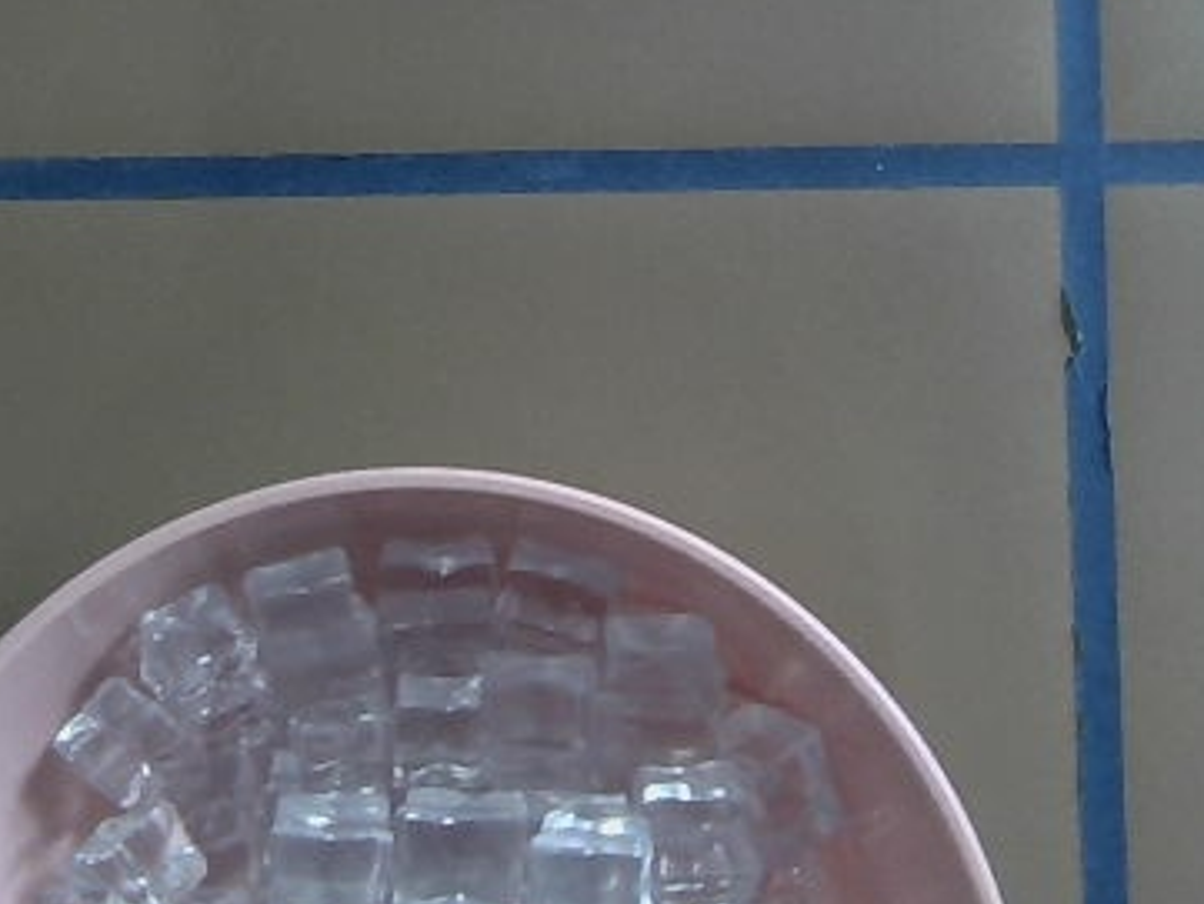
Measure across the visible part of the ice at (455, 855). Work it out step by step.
Actual size ≈ 2.5 cm
Opposite edges: (400, 853), (526, 859)
Size in pixels = √((526 − 400)² + (859 − 853)²) = 126 px
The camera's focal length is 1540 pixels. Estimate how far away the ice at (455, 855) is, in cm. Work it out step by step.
Depth = focal length × actual size / size in pixels = 1540 × 2.5 / 126 = 30.6 cm
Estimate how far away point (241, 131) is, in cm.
36.6
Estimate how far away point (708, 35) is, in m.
0.36
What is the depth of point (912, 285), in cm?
35.9
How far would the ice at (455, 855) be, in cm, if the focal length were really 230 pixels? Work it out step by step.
Depth = focal length × actual size / size in pixels = 230 × 2.5 / 126 = 4.6 cm
